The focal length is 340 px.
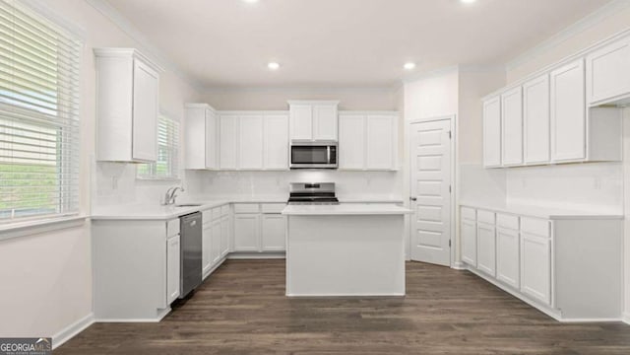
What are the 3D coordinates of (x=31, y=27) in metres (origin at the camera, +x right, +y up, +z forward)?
(-1.99, 1.05, 2.39)

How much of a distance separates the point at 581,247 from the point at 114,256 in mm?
4135

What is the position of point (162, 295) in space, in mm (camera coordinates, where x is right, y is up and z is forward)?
(-1365, -1055, 3068)

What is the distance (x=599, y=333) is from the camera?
2.80 m

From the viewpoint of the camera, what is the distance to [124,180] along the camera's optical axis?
11.6 ft

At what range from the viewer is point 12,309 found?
2.19 meters

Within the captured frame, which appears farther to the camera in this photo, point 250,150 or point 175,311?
point 250,150

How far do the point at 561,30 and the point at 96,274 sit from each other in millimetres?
5262

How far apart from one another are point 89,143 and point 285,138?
127 inches

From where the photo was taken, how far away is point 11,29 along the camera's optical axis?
2.22m

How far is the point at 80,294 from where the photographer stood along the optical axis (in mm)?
2830

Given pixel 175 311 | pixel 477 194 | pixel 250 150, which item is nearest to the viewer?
pixel 175 311

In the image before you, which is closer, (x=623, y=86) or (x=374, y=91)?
(x=623, y=86)

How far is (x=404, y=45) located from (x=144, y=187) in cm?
351

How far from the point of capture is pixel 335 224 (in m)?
3.71

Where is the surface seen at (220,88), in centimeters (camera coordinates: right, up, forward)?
(-167, 158, 607)

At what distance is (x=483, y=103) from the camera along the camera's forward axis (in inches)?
190

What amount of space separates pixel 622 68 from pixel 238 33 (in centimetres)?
350

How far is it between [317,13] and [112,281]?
10.2ft

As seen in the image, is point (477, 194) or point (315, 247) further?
point (477, 194)

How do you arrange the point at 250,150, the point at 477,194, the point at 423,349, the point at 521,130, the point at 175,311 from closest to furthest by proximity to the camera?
the point at 423,349 → the point at 175,311 → the point at 521,130 → the point at 477,194 → the point at 250,150

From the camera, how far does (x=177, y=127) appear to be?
5055 millimetres

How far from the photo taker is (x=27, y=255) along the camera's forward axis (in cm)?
229
